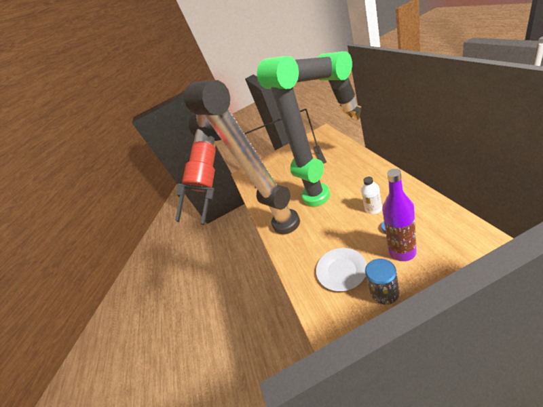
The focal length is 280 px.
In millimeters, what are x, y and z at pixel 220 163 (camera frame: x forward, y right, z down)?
(2573, -470, -376)

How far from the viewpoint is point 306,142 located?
3.130ft

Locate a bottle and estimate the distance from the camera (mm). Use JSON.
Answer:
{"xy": [370, 196], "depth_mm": 913}

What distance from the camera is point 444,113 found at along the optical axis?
40.36 inches

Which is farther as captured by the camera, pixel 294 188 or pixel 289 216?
pixel 294 188

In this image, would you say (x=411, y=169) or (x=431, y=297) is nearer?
(x=431, y=297)

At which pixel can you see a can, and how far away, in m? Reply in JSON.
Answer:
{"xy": [382, 281], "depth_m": 0.664}

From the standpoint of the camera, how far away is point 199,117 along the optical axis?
30.20 inches

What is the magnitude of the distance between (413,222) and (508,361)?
0.38m

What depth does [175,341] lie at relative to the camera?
6.544ft

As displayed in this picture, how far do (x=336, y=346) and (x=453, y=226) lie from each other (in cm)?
78.5

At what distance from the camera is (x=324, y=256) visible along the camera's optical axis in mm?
893

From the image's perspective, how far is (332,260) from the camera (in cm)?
88.2

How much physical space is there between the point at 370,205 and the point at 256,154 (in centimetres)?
42.7

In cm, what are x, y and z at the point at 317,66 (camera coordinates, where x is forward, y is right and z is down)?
(87.5, 14.5, -43.2)

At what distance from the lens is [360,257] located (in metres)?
0.84

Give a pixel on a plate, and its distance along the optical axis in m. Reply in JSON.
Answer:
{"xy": [341, 269], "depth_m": 0.848}

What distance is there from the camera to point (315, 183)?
1.05 metres

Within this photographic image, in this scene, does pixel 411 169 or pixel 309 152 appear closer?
pixel 309 152

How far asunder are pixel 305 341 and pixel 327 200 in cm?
102.0
